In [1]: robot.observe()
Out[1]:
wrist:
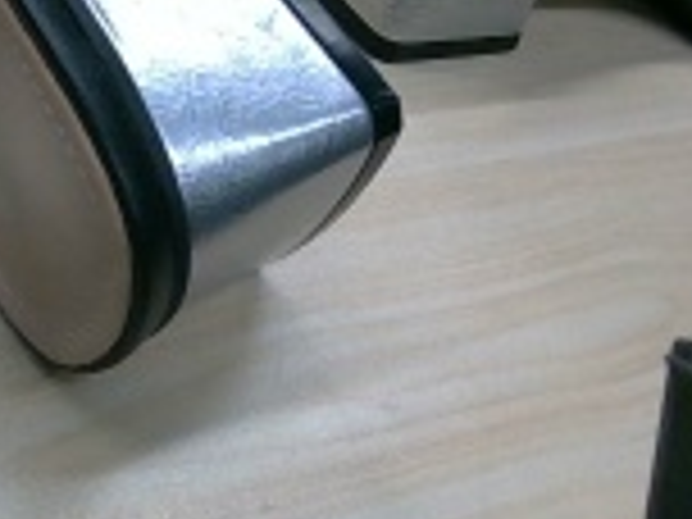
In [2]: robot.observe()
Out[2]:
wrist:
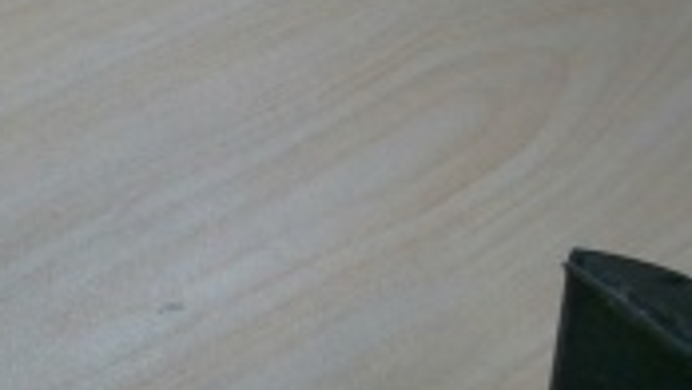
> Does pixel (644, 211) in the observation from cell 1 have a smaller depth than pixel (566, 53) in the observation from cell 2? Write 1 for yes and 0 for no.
0
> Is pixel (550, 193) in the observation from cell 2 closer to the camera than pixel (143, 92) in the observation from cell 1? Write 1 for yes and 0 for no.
0
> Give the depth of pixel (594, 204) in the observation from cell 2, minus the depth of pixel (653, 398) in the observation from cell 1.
-30 millimeters
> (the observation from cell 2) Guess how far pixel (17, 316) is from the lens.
136 millimeters
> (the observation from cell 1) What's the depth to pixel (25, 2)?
129 millimeters
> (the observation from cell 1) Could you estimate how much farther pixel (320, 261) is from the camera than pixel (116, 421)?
42 millimeters
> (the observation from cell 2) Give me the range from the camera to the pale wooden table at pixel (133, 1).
181 millimeters
